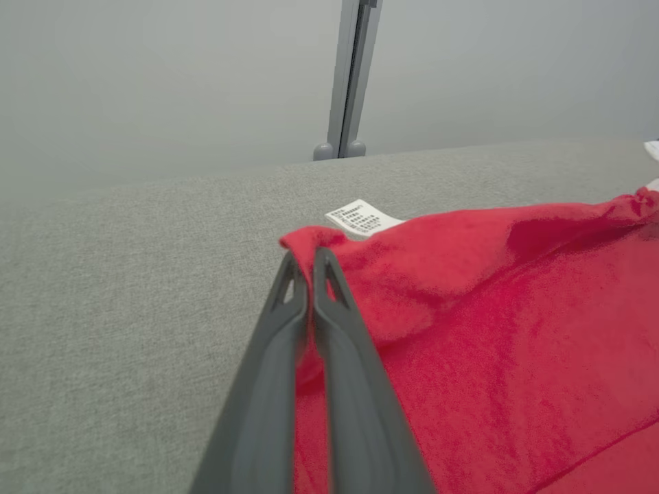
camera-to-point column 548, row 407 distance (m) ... 0.163
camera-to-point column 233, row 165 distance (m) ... 0.607
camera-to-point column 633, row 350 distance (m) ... 0.192
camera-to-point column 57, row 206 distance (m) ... 0.263
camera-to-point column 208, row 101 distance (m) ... 0.519
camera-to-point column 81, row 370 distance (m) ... 0.158
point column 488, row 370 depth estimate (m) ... 0.174
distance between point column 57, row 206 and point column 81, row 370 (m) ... 0.175
